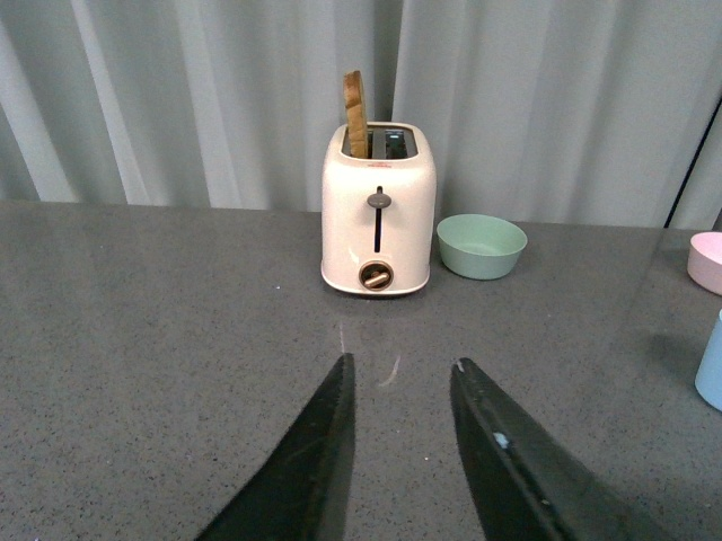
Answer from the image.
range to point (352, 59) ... 61.4 cm.
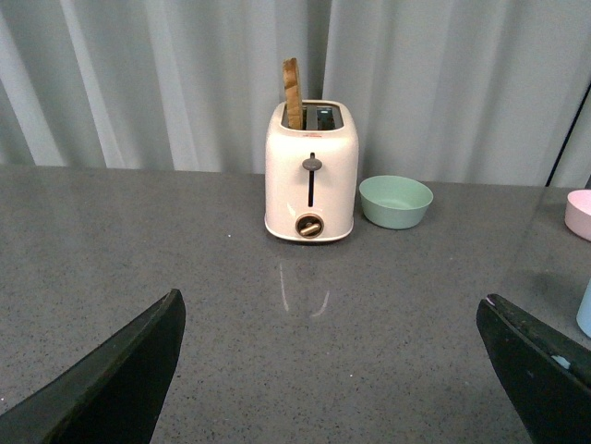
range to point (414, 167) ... 73.4 cm.
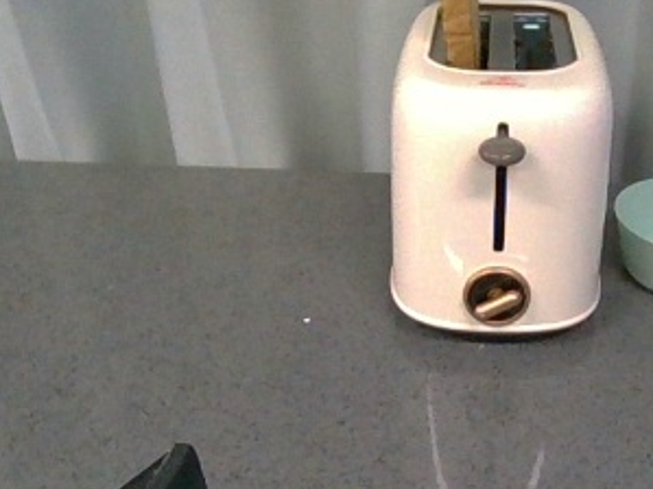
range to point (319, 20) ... 74.2 cm.
